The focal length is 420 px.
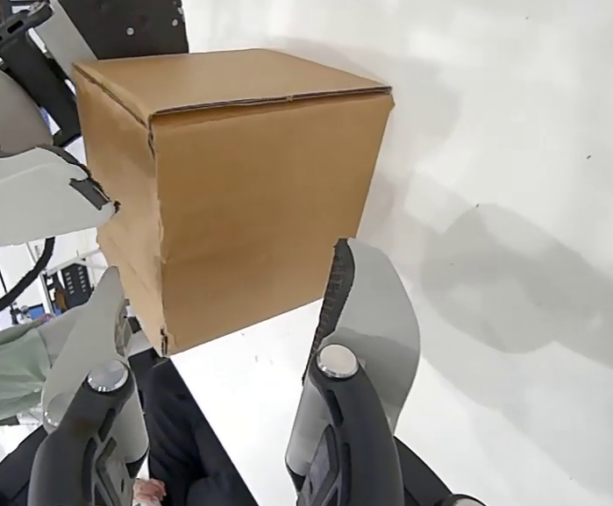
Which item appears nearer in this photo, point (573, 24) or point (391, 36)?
point (573, 24)

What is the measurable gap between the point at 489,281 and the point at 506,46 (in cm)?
6.0

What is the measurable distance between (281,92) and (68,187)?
0.06 m

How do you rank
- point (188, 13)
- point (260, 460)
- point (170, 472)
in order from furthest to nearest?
point (170, 472), point (260, 460), point (188, 13)

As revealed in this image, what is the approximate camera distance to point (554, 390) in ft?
0.38

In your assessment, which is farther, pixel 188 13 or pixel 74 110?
pixel 188 13

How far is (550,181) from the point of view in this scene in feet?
0.34

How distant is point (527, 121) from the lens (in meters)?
0.10

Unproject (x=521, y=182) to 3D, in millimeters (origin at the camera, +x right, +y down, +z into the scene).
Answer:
(52, -18, 111)

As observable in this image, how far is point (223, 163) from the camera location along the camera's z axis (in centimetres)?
10.8

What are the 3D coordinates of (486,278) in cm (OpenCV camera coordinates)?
(4.9, 0.7, 12.5)

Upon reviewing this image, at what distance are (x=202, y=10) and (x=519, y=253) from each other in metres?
0.19

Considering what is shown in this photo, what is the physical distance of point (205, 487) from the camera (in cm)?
105.1

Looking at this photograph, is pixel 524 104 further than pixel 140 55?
No

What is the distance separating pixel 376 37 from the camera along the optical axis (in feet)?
0.44

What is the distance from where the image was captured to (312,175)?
0.430 feet

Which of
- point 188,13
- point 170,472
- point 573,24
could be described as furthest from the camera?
point 170,472

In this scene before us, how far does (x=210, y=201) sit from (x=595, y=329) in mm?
100

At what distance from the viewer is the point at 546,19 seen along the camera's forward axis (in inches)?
3.77

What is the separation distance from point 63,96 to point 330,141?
113 mm

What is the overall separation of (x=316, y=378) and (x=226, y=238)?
0.06m

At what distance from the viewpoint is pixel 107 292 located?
10.7 cm

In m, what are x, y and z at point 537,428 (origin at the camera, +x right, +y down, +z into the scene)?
(0.064, 0.049, 0.124)
